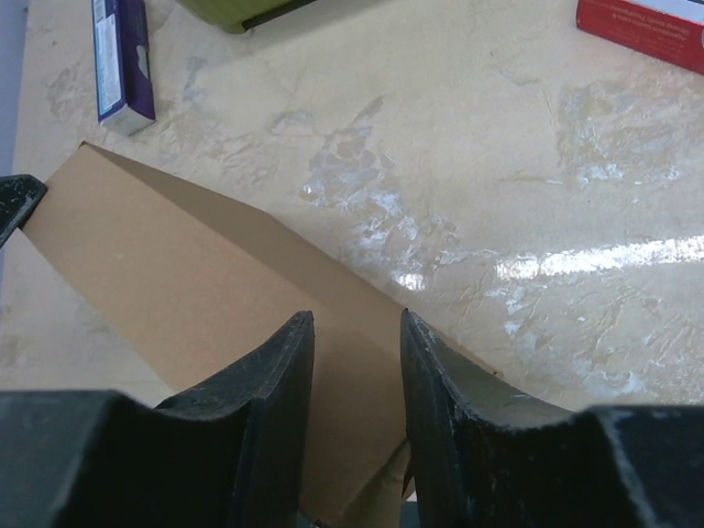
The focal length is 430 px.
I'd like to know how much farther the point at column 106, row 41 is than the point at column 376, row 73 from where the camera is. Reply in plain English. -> Roughly 11.1 centimetres.
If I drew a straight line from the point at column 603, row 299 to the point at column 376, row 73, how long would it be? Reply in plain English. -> That's roughly 27.1 centimetres.
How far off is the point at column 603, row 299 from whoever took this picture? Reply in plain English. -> Depth: 29.3 centimetres.
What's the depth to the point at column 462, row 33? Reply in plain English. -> Maybe 36.6 centimetres.
